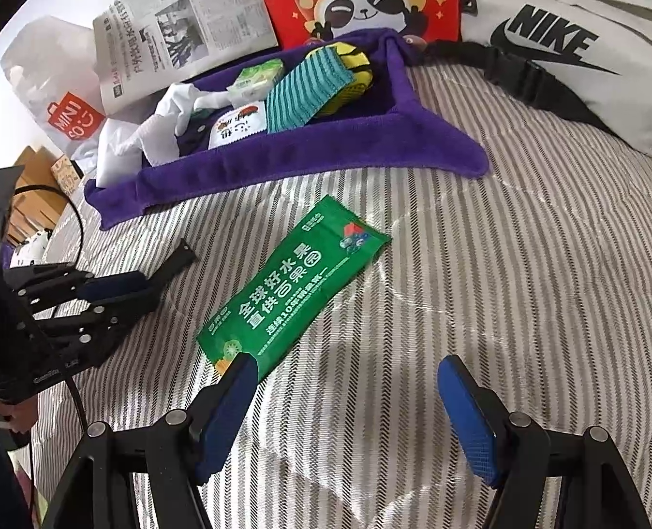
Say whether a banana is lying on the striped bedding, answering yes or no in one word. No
Tell which is farther away: the surface at [318, 345] or the surface at [414, 402]. the surface at [318, 345]
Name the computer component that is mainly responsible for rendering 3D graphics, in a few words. The graphics processing unit
Let me check the distance from the purple cloth tray near [293, 155] to the teal striped cloth near [305, 92]. Report lengths in mm. approx. 57 mm
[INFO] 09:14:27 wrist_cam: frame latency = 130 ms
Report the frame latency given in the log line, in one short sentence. The frame latency is 130 ms.
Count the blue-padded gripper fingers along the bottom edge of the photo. Two fingers
What depth would a depth sensor at the camera report for the teal striped cloth near [305, 92]? Report lengths in mm. approx. 205 mm
Need depth of the purple cloth tray near [293, 155] from the camera. Report lengths in mm. approx. 203 mm
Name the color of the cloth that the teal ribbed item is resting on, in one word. Purple
